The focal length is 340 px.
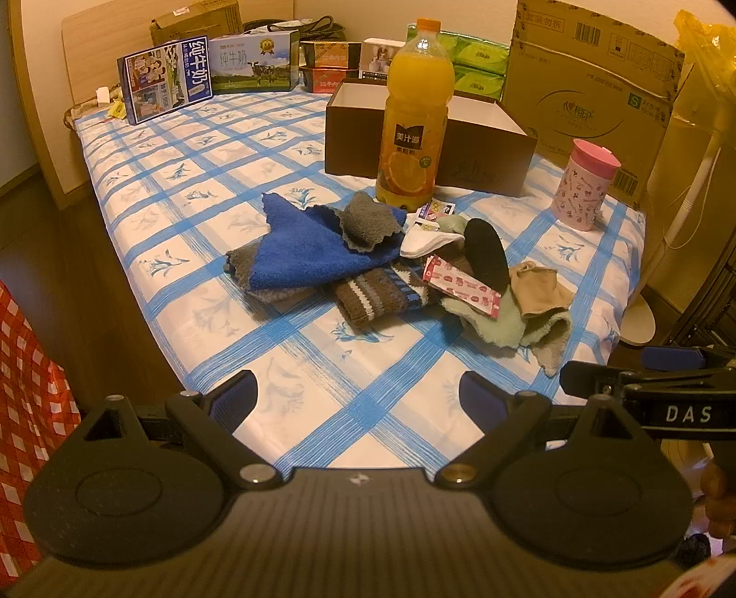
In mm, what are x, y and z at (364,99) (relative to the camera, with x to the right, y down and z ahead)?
(12, -411, 655)

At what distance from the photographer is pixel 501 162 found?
497mm

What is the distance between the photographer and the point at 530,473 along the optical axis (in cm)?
5.5

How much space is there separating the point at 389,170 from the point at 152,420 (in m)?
0.434

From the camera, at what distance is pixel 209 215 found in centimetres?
44.7

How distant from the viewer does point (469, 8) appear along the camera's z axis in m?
0.970

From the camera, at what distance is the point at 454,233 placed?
0.361 meters

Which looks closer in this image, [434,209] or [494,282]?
[494,282]

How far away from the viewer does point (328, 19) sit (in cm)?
135.8

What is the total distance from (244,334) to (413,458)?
19.1 centimetres

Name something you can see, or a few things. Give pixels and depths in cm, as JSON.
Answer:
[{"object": "juice bottle", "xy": [414, 115], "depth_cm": 38.5}]

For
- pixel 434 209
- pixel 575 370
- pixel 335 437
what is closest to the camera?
pixel 575 370

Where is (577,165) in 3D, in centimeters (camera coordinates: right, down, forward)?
(35.0, -20.1, 44.2)

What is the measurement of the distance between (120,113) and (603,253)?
134.8 cm

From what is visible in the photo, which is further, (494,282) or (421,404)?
(494,282)

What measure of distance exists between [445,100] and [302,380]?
369mm

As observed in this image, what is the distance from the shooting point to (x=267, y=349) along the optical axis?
1.009 feet

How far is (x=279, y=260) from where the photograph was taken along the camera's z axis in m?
0.329
